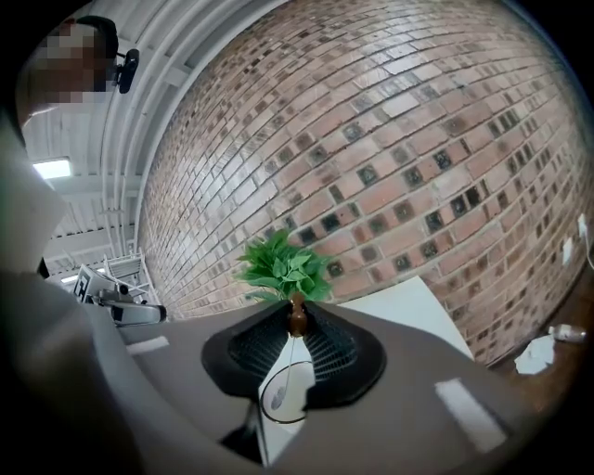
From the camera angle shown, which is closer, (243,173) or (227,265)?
(243,173)

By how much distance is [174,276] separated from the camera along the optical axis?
932 mm

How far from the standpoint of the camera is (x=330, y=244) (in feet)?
1.224

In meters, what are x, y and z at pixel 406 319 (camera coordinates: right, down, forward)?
(0.211, 0.164, 0.203)

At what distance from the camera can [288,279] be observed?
26.4cm

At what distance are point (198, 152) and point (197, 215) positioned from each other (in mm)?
326

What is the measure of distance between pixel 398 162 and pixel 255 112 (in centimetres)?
49.4

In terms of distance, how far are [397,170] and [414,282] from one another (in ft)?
0.905

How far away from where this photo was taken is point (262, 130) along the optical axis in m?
0.404

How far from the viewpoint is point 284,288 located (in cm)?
28.5

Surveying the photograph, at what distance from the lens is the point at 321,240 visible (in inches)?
15.05

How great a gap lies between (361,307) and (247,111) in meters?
0.753

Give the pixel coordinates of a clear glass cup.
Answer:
[262,409]

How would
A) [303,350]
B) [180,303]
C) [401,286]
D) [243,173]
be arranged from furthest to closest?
1. [180,303]
2. [243,173]
3. [401,286]
4. [303,350]

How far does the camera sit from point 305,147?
0.358 m

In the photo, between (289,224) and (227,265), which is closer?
(289,224)

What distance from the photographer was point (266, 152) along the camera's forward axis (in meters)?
0.410

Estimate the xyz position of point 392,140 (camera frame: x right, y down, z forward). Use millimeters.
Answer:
(233, -229, 267)

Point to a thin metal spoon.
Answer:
(297, 318)
